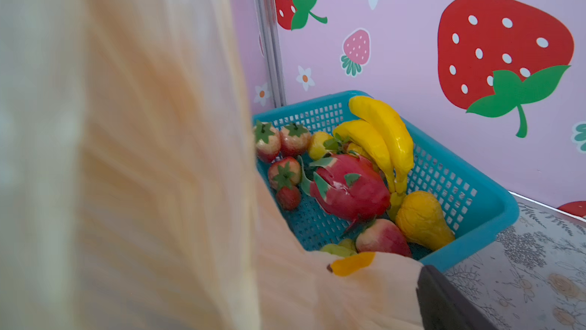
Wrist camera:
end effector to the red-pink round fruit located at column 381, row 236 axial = 16 cm
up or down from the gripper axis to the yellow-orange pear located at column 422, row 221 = down
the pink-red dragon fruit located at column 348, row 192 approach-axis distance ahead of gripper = 21 cm
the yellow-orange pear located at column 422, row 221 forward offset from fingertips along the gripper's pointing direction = 18 cm
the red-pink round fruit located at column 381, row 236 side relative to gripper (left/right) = right
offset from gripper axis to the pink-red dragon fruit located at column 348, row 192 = right: 4 cm / down: 12 cm
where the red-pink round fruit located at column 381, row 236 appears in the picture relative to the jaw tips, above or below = above
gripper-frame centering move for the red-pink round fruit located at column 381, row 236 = right: 8 cm / down: 15 cm
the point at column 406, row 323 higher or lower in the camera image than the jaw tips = lower
